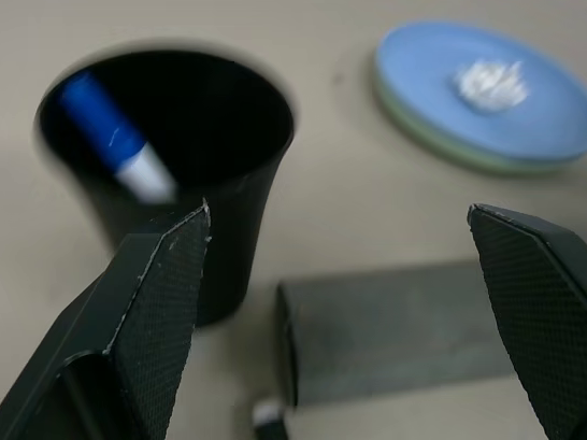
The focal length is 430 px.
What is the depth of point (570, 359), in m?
0.07
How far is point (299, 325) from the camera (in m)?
0.19
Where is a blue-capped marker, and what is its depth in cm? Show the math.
Pixel: (120, 144)
Opposite edges: (100, 156), (136, 128)
Size in the image = √((136 - 100)² + (156 - 128)²) = 46 px
Real size ≈ 1.8 cm
Distance = focal length × real size / size in the image = 430 × 1.8 / 46 = 16.8 cm
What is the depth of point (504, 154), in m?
0.32
